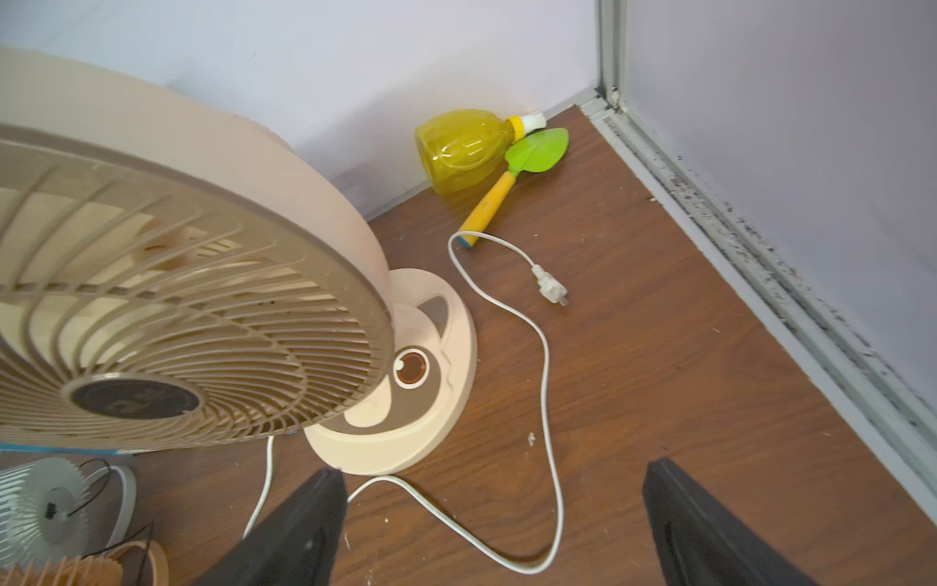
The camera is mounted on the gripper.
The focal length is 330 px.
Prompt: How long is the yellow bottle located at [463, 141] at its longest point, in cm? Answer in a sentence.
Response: The real-world length of the yellow bottle located at [463, 141] comes to approximately 18 cm.

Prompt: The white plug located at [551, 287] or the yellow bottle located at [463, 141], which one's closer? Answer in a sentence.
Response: Comparing the yellow bottle located at [463, 141] and the white plug located at [551, 287], the smaller distance from the camera belongs to the white plug.

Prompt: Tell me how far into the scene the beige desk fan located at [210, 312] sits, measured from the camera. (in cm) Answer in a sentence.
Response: Looking through the camera, the beige desk fan located at [210, 312] is about 13 cm away.

